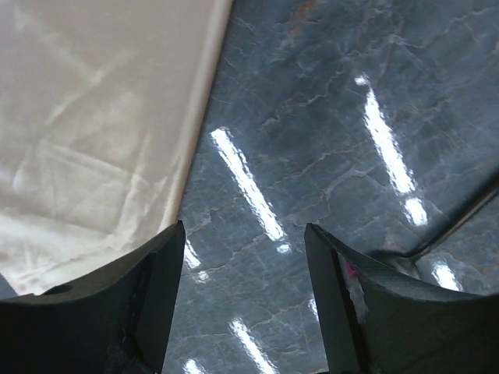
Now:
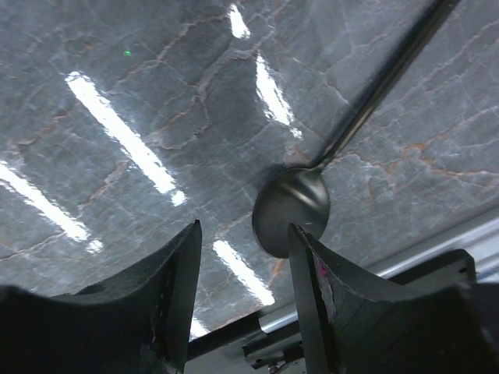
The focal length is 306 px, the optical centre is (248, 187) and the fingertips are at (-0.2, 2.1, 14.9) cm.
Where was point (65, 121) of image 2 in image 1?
[240, 200]
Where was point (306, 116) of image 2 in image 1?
[405, 218]
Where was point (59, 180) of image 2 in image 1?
[226, 234]
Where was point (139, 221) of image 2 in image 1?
[269, 271]
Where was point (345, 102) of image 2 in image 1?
[439, 212]
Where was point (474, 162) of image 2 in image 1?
out of view
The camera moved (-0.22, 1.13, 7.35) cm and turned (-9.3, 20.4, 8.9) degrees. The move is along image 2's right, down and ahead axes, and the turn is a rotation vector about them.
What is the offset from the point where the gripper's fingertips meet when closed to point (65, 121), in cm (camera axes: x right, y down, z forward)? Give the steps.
Match in image 1: (240, 200)
Lens distortion: small
Corrected for the turn = (240, 200) rotated by (9.3, -20.4, -8.9) degrees = (123, 159)
Shift in x = 123 - 65 = 58 px
Pixels from centre = 123 - 248 = -125 px
Depth = (focal length × move right - pixels from centre × move ahead) / shift = (306 × (-0.22) - (-125) × 7.35) / 58 = (-67.32 - (-918.75)) / 58 = 851.43 / 58 = 14.7 cm
Right of the camera = (x - centre x) × depth / focal length = (65 - 248) × 14.7 / 306 = -8.8 cm
Down from the camera = (y - centre y) × depth / focal length = (121 - 187) × 14.7 / 306 = -3.2 cm
Offset = (right, down, depth) - fingertips = (-8.8, -3.2, 14.7) - (-0.2, 2.1, 14.9) = (-8.6, -5.3, -0.2) cm
If I closed now, would that point be between the fingertips? no
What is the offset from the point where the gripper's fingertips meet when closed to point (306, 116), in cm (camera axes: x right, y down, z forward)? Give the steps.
Match in image 1: (405, 218)
Lens distortion: small
Corrected for the turn = (405, 218) rotated by (9.3, -20.4, -8.9) degrees = (284, 153)
Shift in y = 153 - 116 = 37 px
Pixels from centre = 153 - 187 = -34 px
Depth = (focal length × move down - pixels from centre × move ahead) / shift = (306 × 1.13 - (-34) × 7.35) / 37 = (345.78 - (-249.9)) / 37 = 595.68 / 37 = 16.1 cm
Right of the camera = (x - centre x) × depth / focal length = (306 - 248) × 16.1 / 306 = 3.1 cm
Down from the camera = (y - centre y) × depth / focal length = (116 - 187) × 16.1 / 306 = -3.7 cm
Offset = (right, down, depth) - fingertips = (3.1, -3.7, 16.1) - (-0.2, 2.1, 14.9) = (3.3, -5.8, 1.2) cm
If I closed now, would that point be between the fingertips? no
